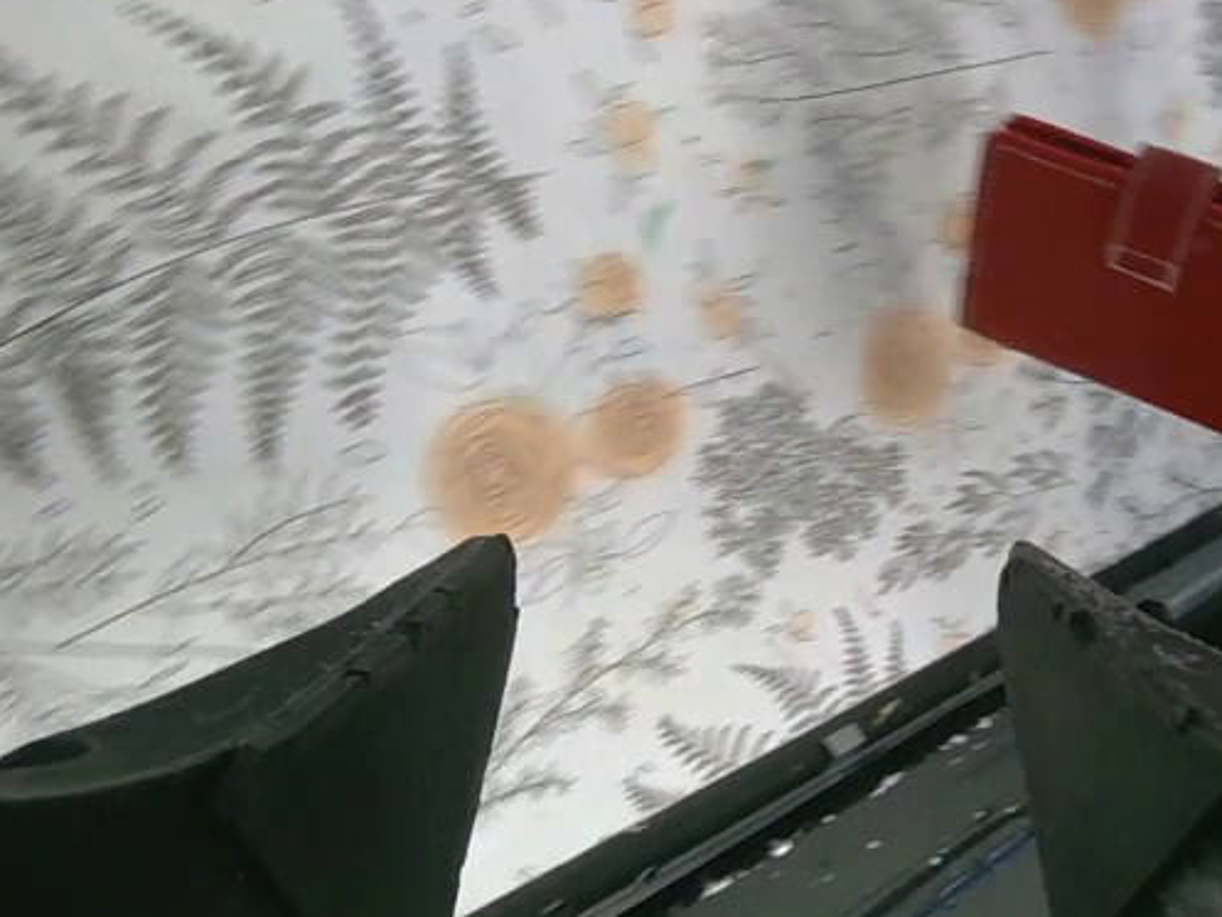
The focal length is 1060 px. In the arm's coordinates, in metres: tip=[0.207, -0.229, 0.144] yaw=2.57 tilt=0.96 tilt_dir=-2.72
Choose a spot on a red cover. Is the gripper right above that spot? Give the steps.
Red cover: at (1147, 269)
Going straight down, the gripper lands at: (408, 450)
Error right in the image ≈ 0.158 m
Error up in the image ≈ 0.045 m
Image right, in the arm's axes = (cos(yaw), sin(yaw)) = (cos(2.57), sin(2.57)) = (-0.841, 0.541)
Image up, in the arm's axes = (-sin(yaw), cos(yaw)) = (-0.541, -0.841)
Move = error right × image right + error up × image up = 0.158 × (-0.841, 0.541) + 0.045 × (-0.541, -0.841) = (-0.157, 0.048) m
Goal = tip + move = (0.207, -0.229) + (-0.157, 0.048) = (0.050, -0.181) m
Distance to move = √((-0.157)² + 0.048²) = 0.164 m
Lined up (within 0.02 m)? 0.164 ≥ 0.02, so no
